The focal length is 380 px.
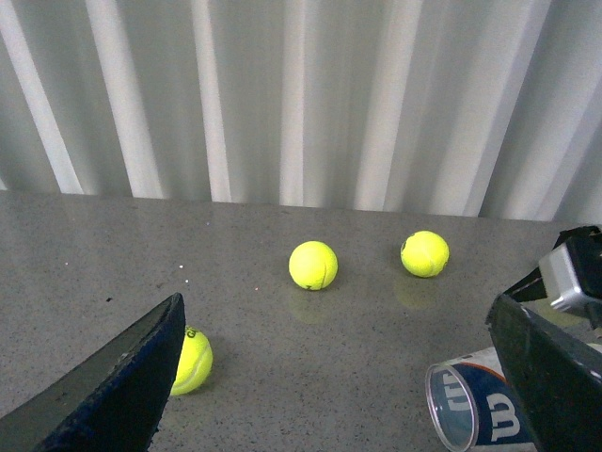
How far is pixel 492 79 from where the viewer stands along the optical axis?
60.5cm

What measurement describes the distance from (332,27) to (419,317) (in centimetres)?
45.4

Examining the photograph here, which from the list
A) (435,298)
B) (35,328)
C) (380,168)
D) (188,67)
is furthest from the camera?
(380,168)

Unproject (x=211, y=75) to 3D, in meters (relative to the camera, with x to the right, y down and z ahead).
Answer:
(-0.146, -0.253, 0.609)

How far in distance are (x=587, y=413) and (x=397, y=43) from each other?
617 mm

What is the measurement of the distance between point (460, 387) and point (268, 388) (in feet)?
0.63

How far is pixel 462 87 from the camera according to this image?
24.90 inches

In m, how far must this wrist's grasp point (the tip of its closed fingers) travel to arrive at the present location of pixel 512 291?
0.30

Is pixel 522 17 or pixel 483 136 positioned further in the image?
pixel 483 136

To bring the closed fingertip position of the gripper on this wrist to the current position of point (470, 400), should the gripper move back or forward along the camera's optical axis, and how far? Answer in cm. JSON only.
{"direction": "forward", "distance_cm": 18.5}

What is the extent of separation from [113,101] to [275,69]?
285mm

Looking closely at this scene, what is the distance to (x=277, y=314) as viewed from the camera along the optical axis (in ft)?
1.62

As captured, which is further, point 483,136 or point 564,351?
point 483,136

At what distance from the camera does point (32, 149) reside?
2.395 feet

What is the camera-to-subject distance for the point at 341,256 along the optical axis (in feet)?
2.00

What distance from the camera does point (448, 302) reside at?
1.735ft

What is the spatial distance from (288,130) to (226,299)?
1.067 ft

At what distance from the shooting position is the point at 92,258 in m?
0.58

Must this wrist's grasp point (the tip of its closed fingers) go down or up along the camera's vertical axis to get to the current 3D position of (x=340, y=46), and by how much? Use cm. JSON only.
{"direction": "up", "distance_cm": 32.0}

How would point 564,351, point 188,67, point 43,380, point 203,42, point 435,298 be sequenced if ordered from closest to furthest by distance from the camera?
1. point 564,351
2. point 43,380
3. point 435,298
4. point 203,42
5. point 188,67

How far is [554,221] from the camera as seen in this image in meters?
0.75

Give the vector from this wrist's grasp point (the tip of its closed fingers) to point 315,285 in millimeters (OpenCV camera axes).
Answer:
(12, 54, 421)

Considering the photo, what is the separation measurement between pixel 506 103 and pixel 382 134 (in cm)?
20.7

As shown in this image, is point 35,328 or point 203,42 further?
point 203,42

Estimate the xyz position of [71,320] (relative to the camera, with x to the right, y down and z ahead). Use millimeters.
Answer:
(-288, 112, 466)

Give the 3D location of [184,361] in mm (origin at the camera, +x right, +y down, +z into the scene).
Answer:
(-113, 126, 364)

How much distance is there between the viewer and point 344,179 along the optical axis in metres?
0.74
